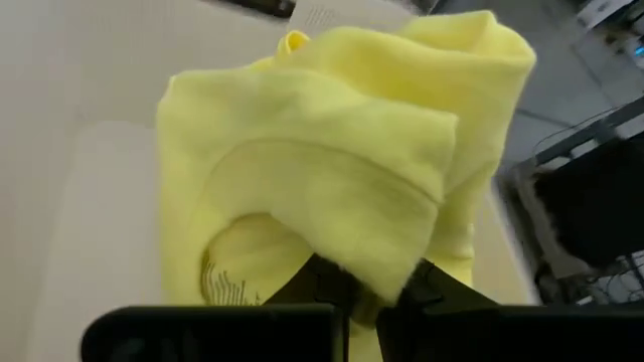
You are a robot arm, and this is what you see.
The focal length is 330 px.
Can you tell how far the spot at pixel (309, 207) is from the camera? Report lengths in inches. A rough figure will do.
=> 3 in.
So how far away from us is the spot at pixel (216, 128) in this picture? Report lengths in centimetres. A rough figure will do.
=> The spot at pixel (216, 128) sits about 10 cm away.
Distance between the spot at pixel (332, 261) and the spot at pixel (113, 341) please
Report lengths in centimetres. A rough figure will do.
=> Roughly 5 cm.
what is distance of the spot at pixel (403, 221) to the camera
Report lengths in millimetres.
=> Approximately 76 mm.
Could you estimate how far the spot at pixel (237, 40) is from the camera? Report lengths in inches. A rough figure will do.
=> The spot at pixel (237, 40) sits about 11 in away.
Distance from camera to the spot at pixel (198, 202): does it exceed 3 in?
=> yes
